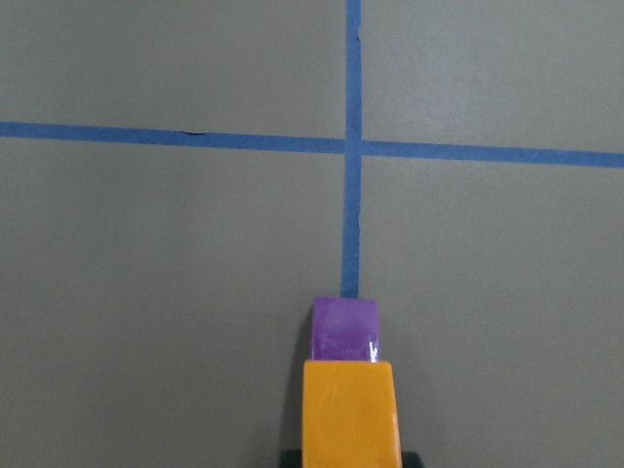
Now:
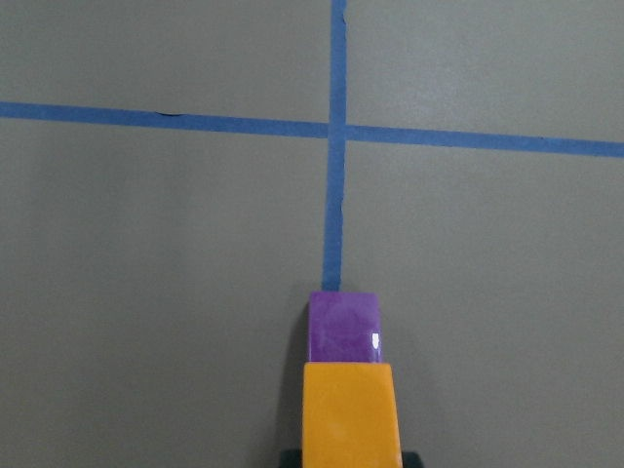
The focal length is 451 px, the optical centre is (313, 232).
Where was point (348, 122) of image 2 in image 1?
[364, 138]
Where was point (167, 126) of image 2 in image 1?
[192, 144]
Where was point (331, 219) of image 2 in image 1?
[348, 232]
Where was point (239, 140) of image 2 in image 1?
[260, 157]
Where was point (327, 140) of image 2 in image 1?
[343, 156]
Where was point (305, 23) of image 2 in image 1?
[321, 42]
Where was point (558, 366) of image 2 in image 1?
[568, 371]
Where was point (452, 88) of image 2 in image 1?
[464, 103]
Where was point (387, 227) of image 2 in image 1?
[402, 239]
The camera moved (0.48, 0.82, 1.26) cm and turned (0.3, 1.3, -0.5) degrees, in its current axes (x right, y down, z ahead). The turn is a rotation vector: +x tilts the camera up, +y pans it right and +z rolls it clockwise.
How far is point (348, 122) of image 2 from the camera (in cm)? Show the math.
In image 1: (364, 138)
Lens distortion: small
Corrected for the turn = (364, 138) rotated by (-0.3, -1.3, 0.5) degrees = (354, 141)
Shift in y = 141 - 122 = 19 px
Pixels from centre = 141 - 232 = -91 px
Depth = (focal length * move down - pixels from centre * move ahead) / shift = (451 * 0.82 - (-91) * 1.26) / 19 = (369.82 - (-114.66)) / 19 = 484.48 / 19 = 25.5 cm
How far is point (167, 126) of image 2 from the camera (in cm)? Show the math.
In image 1: (192, 144)
Lens distortion: small
Corrected for the turn = (192, 144) rotated by (-0.3, -1.3, 0.5) degrees = (182, 145)
Shift in y = 145 - 126 = 19 px
Pixels from centre = 145 - 232 = -87 px
Depth = (focal length * move down - pixels from centre * move ahead) / shift = (451 * 0.82 - (-87) * 1.26) / 19 = (369.82 - (-109.62)) / 19 = 479.44 / 19 = 25.2 cm
